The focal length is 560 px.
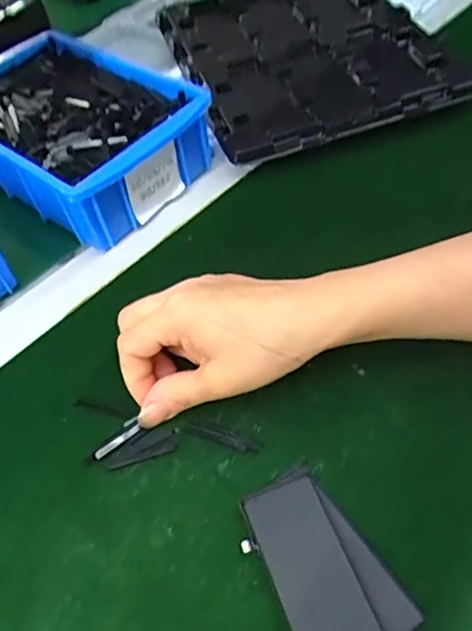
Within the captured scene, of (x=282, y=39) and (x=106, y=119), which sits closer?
(x=106, y=119)

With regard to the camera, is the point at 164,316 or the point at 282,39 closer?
the point at 164,316

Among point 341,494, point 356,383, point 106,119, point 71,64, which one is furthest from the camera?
point 71,64

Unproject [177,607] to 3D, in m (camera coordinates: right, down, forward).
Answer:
(-0.028, 0.139, 0.267)

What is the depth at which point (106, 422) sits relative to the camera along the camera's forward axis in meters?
0.331

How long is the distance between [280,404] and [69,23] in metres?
0.698

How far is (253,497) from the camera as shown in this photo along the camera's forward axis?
287 mm

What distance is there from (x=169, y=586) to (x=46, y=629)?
61 mm

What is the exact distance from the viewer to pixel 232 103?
492mm

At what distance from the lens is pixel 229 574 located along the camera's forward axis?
10.65 inches

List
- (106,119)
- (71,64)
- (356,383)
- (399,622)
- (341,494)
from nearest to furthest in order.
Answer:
(399,622) → (341,494) → (356,383) → (106,119) → (71,64)

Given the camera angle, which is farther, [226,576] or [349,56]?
[349,56]

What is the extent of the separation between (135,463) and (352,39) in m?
0.439

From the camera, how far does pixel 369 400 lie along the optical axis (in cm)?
32.1

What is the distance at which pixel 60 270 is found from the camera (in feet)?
1.356

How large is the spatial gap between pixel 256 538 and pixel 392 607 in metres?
0.069

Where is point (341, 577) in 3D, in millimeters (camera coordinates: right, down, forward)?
(49, 121, 257)

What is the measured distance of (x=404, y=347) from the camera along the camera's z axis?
1.064 ft

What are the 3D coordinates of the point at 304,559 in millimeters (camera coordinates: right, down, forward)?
(32, 115, 263)

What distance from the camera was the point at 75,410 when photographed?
1.120 ft

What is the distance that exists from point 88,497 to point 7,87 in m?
0.351

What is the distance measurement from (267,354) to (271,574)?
0.106m

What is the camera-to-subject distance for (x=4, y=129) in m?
0.433
